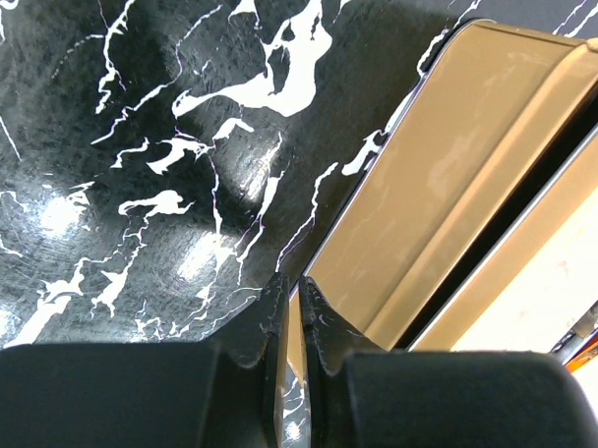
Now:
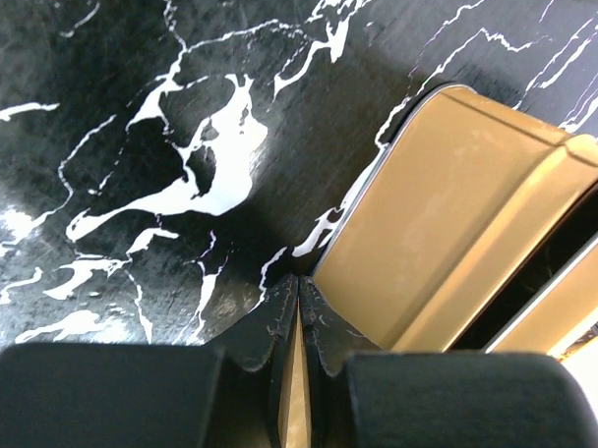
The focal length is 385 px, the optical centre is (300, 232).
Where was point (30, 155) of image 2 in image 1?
[159, 30]
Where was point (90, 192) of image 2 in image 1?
[195, 72]
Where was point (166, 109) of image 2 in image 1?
[259, 6]
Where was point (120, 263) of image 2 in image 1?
[206, 148]
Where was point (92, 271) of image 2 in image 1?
[185, 151]
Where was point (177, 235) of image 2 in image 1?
[253, 129]
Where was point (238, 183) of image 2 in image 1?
[304, 89]
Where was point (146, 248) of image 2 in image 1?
[227, 137]
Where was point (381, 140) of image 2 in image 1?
[421, 68]
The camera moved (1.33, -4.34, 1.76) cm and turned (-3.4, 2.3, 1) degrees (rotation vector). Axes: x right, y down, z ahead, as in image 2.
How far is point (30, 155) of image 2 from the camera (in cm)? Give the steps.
Same point in image 1: (159, 30)
Lens distortion: small
With the camera's turn undone = (159, 30) rotated by (3.4, -2.3, -1) degrees = (132, -1)
Disparity in y = -1 - 155 = -156 px
Pixels from centre = -1 - 232 = -233 px
Depth = (focal length * move down - pixels from centre * move ahead) / disparity = (385 * (-4.34) - (-233) * 1.76) / (-156) = (-1670.9 - (-410.08)) / (-156) = -1260.82 / (-156) = 8.1 cm
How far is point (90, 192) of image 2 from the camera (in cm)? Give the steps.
Same point in image 1: (195, 72)
Lens distortion: small
With the camera's turn undone = (195, 72) rotated by (3.4, -2.3, -1) degrees = (172, 44)
Disparity in y = 44 - 192 = -148 px
Pixels from centre = 44 - 232 = -188 px
Depth = (focal length * move down - pixels from centre * move ahead) / disparity = (385 * (-4.34) - (-188) * 1.76) / (-148) = (-1670.9 - (-330.88)) / (-148) = -1340.02 / (-148) = 9.1 cm
